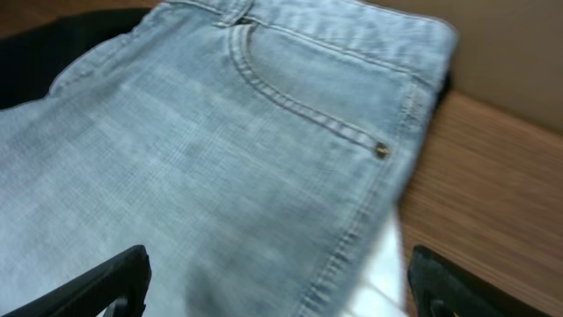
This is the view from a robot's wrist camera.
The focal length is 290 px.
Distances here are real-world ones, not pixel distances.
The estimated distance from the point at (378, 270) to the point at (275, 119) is 101 millimetres.
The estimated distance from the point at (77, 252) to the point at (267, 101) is 117 millimetres.
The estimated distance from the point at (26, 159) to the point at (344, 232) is 166 millimetres.
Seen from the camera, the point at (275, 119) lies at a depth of 153 millimetres.
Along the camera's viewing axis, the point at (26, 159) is 144 millimetres out.
